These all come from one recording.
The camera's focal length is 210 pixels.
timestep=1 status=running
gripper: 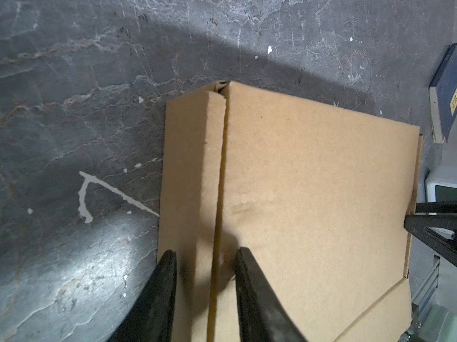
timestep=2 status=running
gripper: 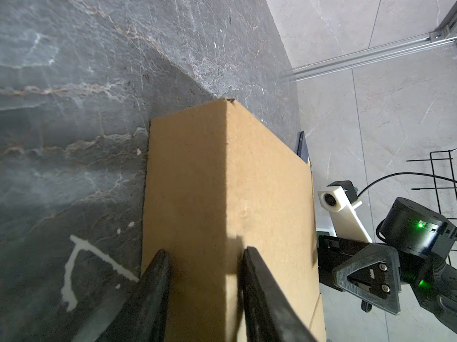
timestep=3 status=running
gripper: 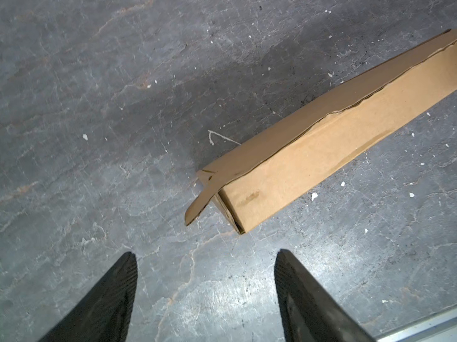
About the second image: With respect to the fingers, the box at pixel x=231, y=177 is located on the right.
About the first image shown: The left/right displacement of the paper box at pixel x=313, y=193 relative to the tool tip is six centimetres right.
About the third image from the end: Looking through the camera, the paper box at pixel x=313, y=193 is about twelve centimetres away.
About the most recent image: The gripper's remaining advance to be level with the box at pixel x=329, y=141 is ten centimetres.
